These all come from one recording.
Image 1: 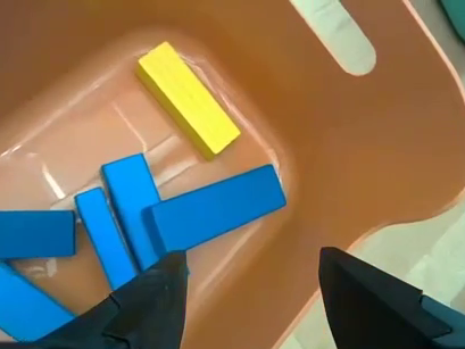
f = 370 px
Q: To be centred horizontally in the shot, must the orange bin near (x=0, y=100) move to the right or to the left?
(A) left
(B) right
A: (B)
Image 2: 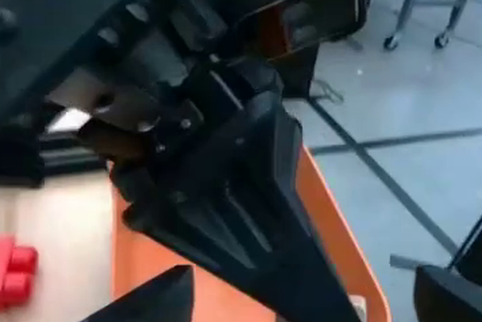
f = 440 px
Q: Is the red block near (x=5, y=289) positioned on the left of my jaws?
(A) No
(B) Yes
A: (B)
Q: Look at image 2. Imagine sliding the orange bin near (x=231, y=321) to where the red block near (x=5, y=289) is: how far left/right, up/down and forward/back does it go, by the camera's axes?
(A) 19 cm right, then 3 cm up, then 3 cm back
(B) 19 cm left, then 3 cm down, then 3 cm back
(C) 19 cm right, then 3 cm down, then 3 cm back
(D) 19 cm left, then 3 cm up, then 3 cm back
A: (D)
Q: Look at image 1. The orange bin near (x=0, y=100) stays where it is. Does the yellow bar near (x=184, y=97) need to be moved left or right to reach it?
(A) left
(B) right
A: (A)
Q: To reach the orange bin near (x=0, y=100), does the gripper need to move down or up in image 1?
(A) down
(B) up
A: (B)
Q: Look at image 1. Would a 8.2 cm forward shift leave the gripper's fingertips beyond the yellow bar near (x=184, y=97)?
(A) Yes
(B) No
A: (B)
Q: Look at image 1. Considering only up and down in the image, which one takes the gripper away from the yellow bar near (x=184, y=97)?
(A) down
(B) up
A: (A)
